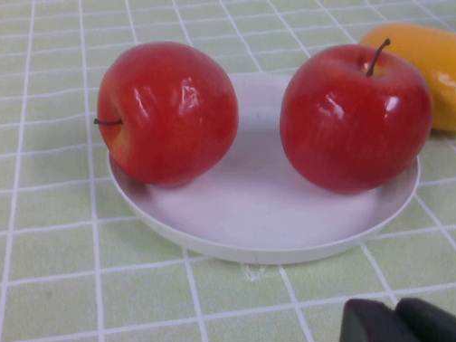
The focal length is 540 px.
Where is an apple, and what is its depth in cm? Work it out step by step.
Pixel: (167, 117)
Endpoints: (134, 46), (199, 174)
Apparent size = sqrt((199 - 134)^2 + (174 - 46)^2) = 144 px
Real size ≈ 7.9 cm
Distance = focal length * real size / apparent size = 540 * 7.9 / 144 = 29.6 cm
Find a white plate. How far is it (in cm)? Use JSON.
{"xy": [250, 212], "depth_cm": 31.8}
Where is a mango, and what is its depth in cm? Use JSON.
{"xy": [437, 52], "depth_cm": 36.3}
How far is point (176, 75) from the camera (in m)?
0.28
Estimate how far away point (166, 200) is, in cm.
32.6
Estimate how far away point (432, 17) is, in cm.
51.3
